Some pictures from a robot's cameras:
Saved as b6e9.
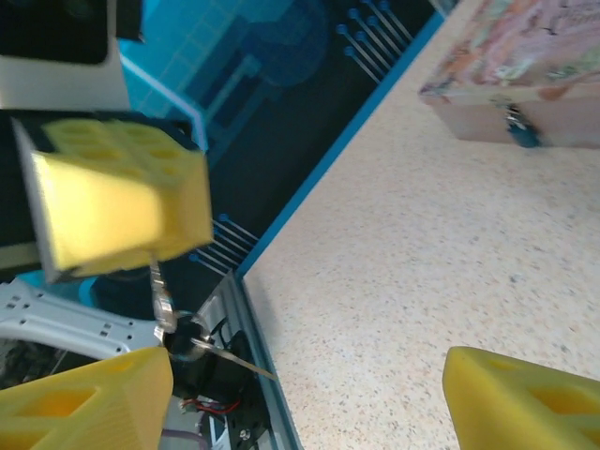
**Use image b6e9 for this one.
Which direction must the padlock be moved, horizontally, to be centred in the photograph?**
Left.

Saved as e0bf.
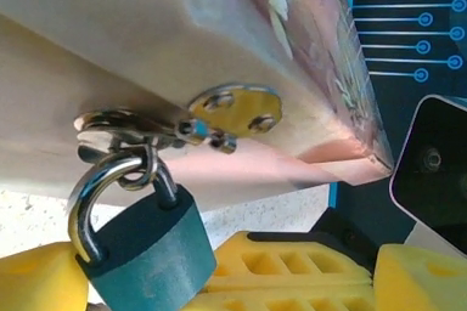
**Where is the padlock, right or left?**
Left.

